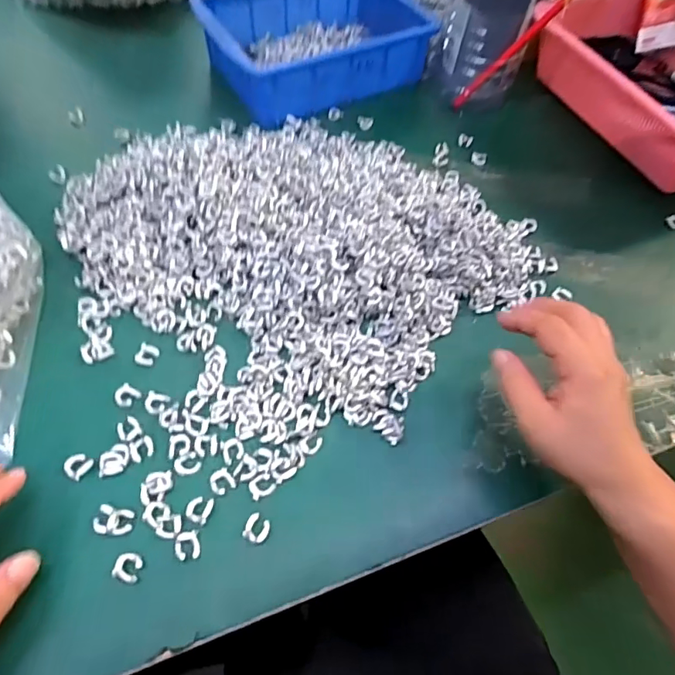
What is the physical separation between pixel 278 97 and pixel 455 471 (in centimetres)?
41.0

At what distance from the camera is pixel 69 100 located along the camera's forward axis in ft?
1.770

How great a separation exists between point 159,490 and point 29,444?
0.097 meters

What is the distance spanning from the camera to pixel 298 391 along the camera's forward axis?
1.155 feet

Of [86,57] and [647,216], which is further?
[86,57]

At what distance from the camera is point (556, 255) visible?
0.445 meters

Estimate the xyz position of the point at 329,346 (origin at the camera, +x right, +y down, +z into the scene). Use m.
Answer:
(-0.006, 0.007, 0.374)

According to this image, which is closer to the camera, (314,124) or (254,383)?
(254,383)

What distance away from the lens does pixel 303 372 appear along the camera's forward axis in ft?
1.192

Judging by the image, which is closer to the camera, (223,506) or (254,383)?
(223,506)

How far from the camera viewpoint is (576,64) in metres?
0.515

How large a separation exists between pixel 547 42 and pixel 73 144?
1.785ft

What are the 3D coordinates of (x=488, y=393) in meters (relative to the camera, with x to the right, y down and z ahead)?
(0.117, 0.043, 0.366)

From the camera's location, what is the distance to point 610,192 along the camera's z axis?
48.8 cm

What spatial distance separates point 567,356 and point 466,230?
0.171 meters

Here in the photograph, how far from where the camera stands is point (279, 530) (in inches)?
12.27

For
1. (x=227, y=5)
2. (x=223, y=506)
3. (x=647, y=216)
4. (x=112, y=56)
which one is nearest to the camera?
(x=223, y=506)

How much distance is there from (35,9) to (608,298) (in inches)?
30.96

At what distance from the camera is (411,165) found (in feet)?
1.572

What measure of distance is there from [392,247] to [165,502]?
0.824 feet

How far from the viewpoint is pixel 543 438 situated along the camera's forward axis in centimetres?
28.1

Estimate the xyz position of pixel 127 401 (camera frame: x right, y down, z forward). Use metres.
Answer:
(-0.151, 0.046, 0.349)

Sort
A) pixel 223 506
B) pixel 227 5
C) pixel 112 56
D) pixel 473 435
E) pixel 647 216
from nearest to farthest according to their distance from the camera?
pixel 223 506, pixel 473 435, pixel 647 216, pixel 227 5, pixel 112 56
